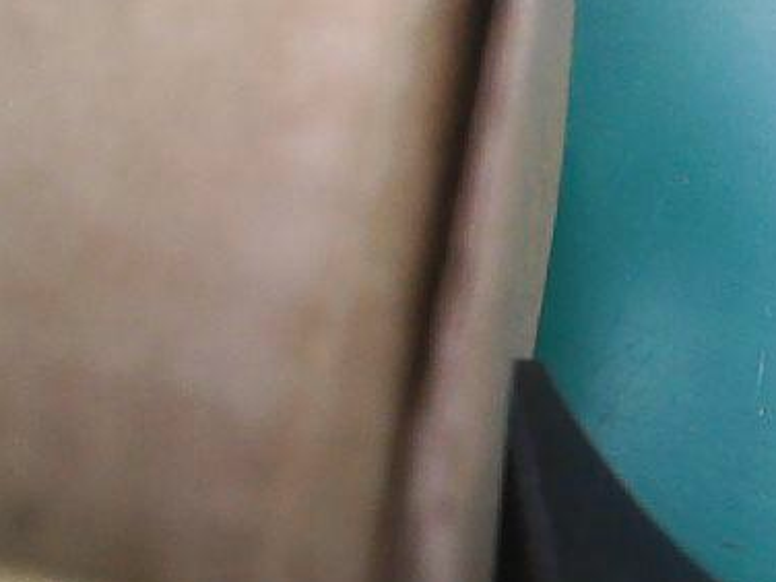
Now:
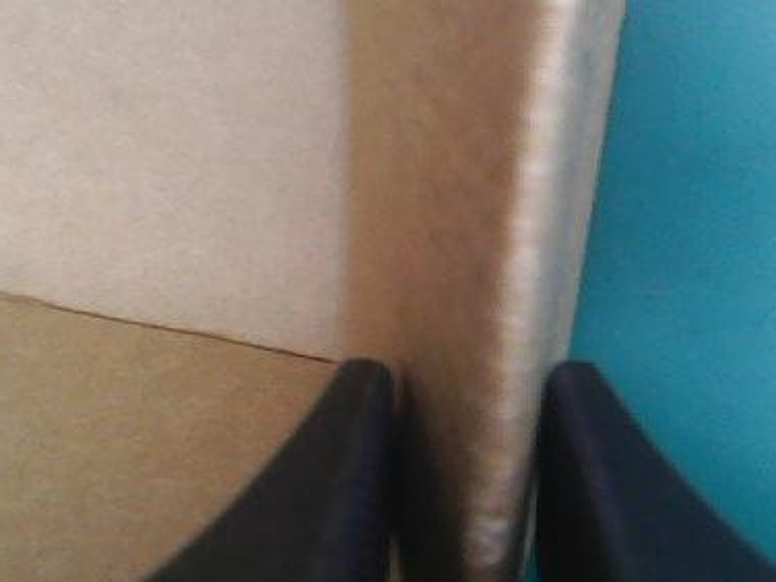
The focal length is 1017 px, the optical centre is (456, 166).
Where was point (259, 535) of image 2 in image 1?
on the gripper
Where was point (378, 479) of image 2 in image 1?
on the gripper
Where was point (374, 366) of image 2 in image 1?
on the gripper
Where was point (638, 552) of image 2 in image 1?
on the gripper
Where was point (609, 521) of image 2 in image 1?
on the gripper
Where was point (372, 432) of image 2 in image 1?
on the gripper
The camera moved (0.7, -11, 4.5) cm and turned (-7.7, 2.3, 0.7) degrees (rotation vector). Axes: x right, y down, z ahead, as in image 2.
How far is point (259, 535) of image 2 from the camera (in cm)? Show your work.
In image 1: it moves with the camera, so can't triangulate
Depth: about 8.1 cm
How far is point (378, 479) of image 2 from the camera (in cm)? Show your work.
In image 1: it moves with the camera, so can't triangulate
Depth: about 9.9 cm
